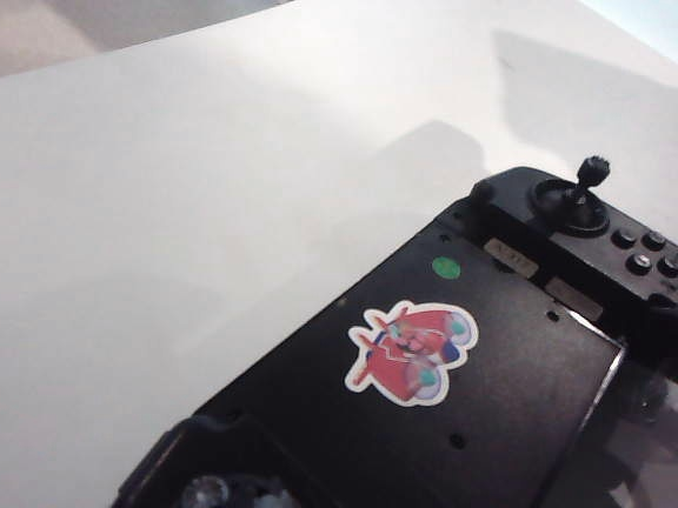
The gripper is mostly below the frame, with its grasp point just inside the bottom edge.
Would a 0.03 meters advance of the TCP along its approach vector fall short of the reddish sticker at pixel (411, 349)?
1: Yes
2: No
1: Yes
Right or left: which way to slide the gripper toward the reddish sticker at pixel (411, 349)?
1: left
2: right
2: right
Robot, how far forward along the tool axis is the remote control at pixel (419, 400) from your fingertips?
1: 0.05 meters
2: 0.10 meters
1: 0.05 meters
